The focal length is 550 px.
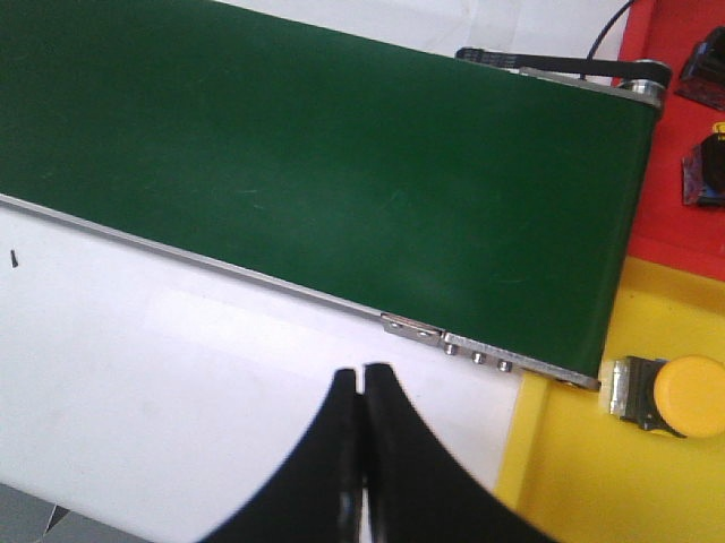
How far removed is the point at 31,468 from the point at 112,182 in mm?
193

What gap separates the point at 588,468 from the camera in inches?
12.55

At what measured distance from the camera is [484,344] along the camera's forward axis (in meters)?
0.273

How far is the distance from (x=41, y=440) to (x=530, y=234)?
32.5 centimetres

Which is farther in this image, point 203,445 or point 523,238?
point 203,445

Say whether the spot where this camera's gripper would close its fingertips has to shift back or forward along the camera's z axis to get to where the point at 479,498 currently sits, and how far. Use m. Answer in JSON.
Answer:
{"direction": "back", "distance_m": 0.048}

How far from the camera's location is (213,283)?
369 mm

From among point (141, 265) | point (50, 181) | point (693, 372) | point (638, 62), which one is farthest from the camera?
point (141, 265)

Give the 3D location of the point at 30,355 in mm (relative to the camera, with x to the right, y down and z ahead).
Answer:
(-221, 63, 367)

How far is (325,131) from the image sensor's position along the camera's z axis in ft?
0.995

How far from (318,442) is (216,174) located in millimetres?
245

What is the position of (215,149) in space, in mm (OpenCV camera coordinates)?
(-84, -61, 308)

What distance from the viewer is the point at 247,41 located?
1.044 feet

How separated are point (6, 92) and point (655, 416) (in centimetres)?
40.5

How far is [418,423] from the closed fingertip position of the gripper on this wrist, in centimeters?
3.0

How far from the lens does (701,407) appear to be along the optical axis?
0.836ft

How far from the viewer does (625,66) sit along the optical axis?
0.966 ft

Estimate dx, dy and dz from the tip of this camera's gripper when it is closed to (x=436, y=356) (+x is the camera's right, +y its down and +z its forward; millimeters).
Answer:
(43, 29, 228)

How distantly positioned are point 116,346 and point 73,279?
5.7cm

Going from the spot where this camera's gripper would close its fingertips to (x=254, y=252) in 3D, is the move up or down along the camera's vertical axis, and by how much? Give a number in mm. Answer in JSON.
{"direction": "up", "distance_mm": 36}

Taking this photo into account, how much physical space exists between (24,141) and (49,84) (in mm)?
37

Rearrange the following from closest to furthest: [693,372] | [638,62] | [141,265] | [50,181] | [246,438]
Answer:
1. [693,372]
2. [638,62]
3. [50,181]
4. [246,438]
5. [141,265]

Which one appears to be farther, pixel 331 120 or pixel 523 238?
pixel 331 120

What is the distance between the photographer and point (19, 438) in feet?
1.170

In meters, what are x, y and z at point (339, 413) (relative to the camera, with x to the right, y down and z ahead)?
(-0.005, 0.026, 0.092)

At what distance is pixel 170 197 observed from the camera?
30.5 centimetres

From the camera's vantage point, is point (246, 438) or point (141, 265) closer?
point (246, 438)
